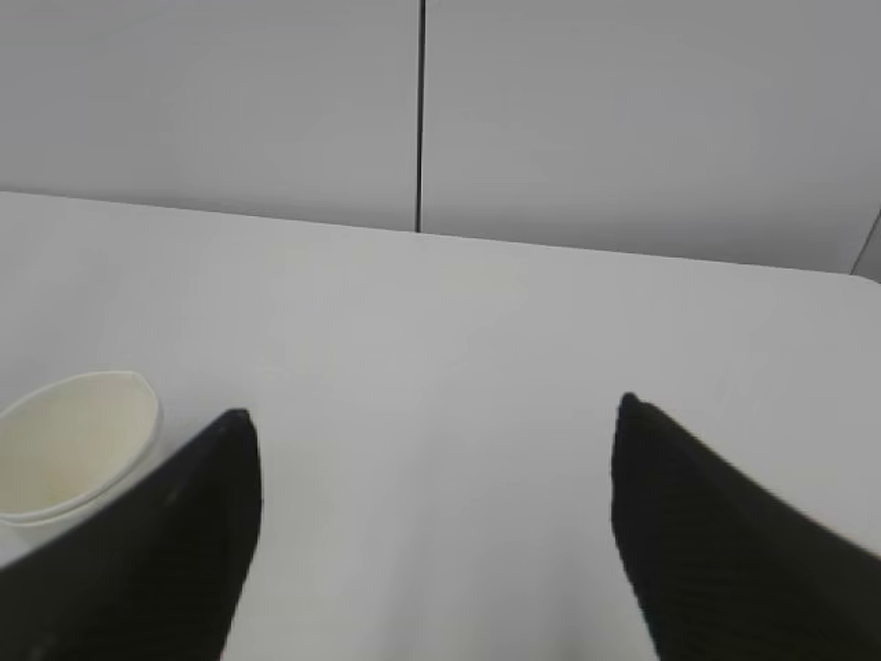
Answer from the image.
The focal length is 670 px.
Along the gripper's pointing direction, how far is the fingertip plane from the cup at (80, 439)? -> 6.8 inches more.
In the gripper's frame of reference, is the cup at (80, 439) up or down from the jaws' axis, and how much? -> Go 4.6 inches down.
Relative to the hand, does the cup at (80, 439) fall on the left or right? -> My answer: left.
